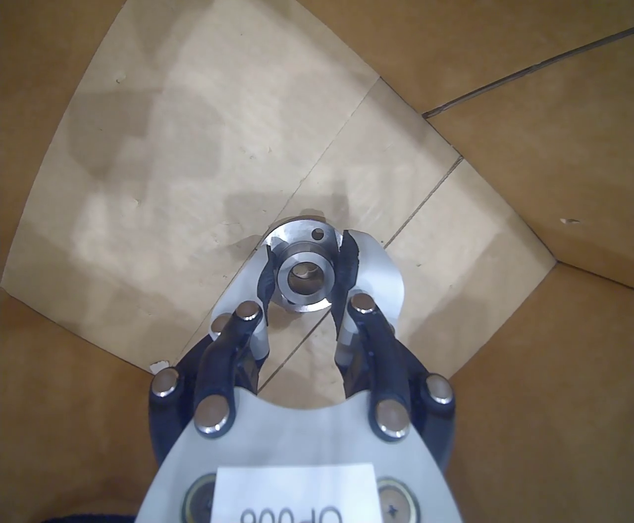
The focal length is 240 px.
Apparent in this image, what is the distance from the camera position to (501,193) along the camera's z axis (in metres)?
0.13

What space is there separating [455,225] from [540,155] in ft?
0.18

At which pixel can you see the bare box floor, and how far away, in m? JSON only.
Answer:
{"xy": [199, 147], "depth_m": 0.116}

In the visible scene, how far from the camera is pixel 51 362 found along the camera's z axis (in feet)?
0.39

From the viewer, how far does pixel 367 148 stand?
0.392ft

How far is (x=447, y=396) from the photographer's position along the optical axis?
0.209 feet

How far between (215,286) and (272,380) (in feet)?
0.24

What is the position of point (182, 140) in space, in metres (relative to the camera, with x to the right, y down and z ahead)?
(-0.060, -0.056, 0.114)

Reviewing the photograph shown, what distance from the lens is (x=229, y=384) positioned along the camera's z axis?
6.4 cm

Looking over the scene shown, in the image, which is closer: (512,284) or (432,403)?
(432,403)

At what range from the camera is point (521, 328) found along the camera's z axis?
0.15m

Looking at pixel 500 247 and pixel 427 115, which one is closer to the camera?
pixel 427 115

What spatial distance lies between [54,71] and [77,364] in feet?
0.48

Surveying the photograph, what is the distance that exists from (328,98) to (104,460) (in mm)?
199

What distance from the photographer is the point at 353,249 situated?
0.11 metres

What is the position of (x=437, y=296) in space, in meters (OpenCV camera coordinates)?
(0.084, 0.027, 0.148)

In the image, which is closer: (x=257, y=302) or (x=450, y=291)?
(x=257, y=302)

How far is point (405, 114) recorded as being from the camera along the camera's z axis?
11.5 centimetres

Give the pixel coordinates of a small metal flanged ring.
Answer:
(298, 242)
